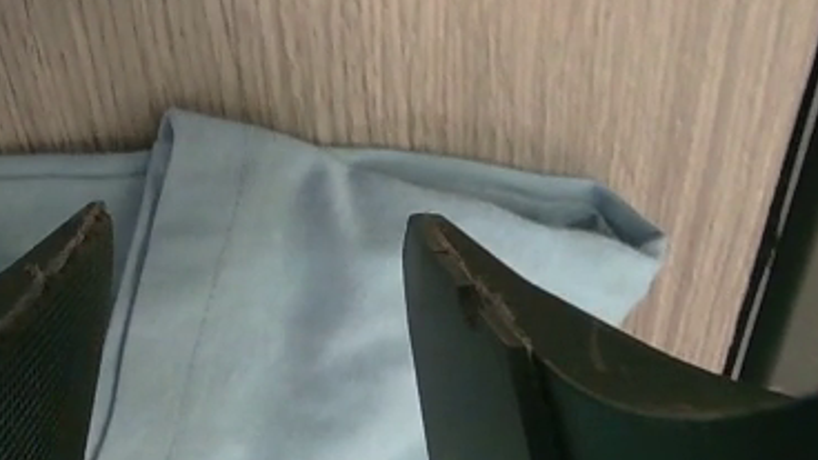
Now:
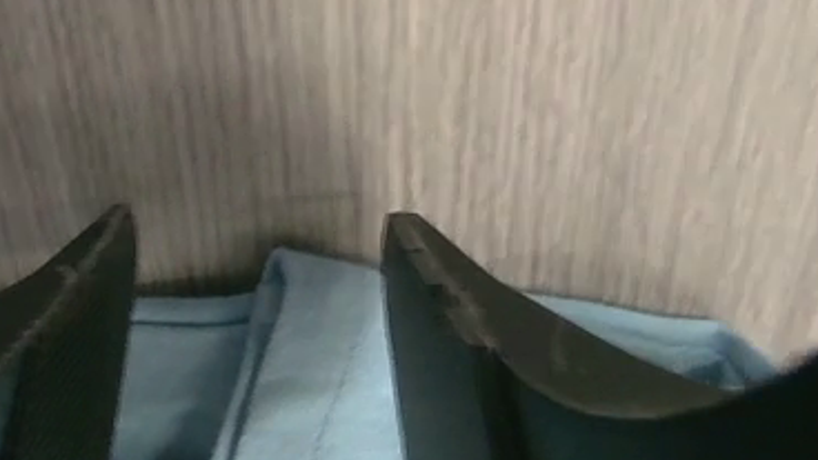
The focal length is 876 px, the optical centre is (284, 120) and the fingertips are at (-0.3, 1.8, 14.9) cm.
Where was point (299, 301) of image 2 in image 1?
[187, 152]
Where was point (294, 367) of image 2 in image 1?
[186, 210]
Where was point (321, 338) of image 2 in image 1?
[209, 185]
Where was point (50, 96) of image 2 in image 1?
out of view
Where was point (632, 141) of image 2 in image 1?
[488, 6]
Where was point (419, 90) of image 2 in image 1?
out of view
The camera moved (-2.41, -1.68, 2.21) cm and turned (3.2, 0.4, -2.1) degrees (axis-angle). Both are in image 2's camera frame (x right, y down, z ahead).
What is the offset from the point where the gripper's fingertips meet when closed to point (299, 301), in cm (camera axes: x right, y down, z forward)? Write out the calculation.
Match in image 1: (187, 152)
Lens distortion: small
Without the rotation = (187, 152) rotated by (-3.2, -0.4, 2.1) degrees = (178, 197)
Parallax in x = 178 − 299 = -121 px
Pixels from centre = 178 − 284 = -106 px
Depth = (focal length × move right − pixels from centre × move ahead) ÷ parallax = (876 × (-2.41) − (-106) × 2.21) ÷ (-121) = (-2111.16 − (-234.26)) ÷ (-121) = -1876.9 ÷ (-121) = 15.5 cm
Right of the camera = (x − centre x) × depth ÷ focal length = (299 − 284) × 15.5 ÷ 876 = 0.3 cm
Down from the camera = (y − centre y) × depth ÷ focal length = (301 − 120) × 15.5 ÷ 876 = 3.2 cm
From the fingertips = (right, down, depth) − fingertips = (0.3, 3.2, 15.5) − (-0.3, 1.8, 14.9) = (0.6, 1.4, 0.6) cm
Between the fingers? maybe
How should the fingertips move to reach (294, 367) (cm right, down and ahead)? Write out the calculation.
Match in image 1: (186, 210)
Lens distortion: small
Without the rotation = (186, 210) rotated by (-3.2, -0.4, 2.1) degrees = (175, 256)
Parallax in x = 175 − 294 = -119 px
Pixels from centre = 175 − 284 = -109 px
Depth = (focal length × move right − pixels from centre × move ahead) ÷ parallax = (876 × (-2.41) − (-109) × 2.21) ÷ (-119) = (-2111.16 − (-240.89)) ÷ (-119) = -1870.27 ÷ (-119) = 15.7 cm
Right of the camera = (x − centre x) × depth ÷ focal length = (294 − 284) × 15.7 ÷ 876 = 0.2 cm
Down from the camera = (y − centre y) × depth ÷ focal length = (367 − 120) × 15.7 ÷ 876 = 4.4 cm
From the fingertips = (right, down, depth) − fingertips = (0.2, 4.4, 15.7) − (-0.3, 1.8, 14.9) = (0.5, 2.6, 0.8) cm
Between the fingers? no
